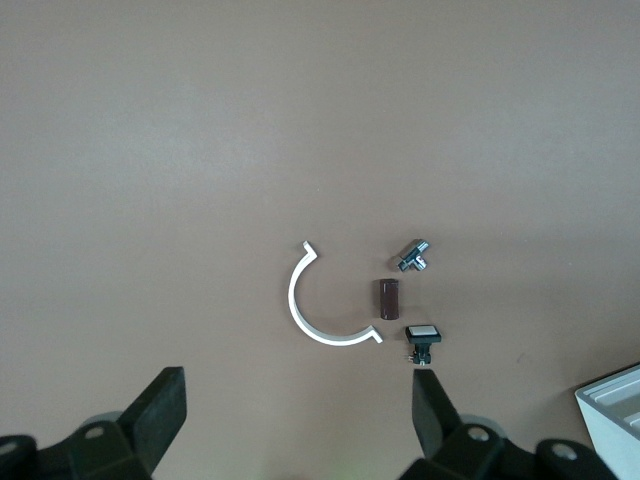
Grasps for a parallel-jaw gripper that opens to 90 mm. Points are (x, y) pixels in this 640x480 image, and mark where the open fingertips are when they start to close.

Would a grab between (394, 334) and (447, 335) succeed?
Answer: Yes

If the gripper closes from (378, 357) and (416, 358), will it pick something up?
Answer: No

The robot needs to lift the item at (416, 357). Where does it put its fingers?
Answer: [[398, 341], [443, 337]]

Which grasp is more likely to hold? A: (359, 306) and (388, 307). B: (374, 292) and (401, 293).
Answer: B

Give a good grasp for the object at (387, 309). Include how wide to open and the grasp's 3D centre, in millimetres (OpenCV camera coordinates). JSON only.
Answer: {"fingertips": [[373, 297], [402, 297]], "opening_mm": 48, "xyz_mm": [104, 86, 623]}

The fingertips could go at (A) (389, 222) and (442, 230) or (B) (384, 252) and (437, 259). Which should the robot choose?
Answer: B

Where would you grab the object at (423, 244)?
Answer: [[402, 245], [426, 270]]

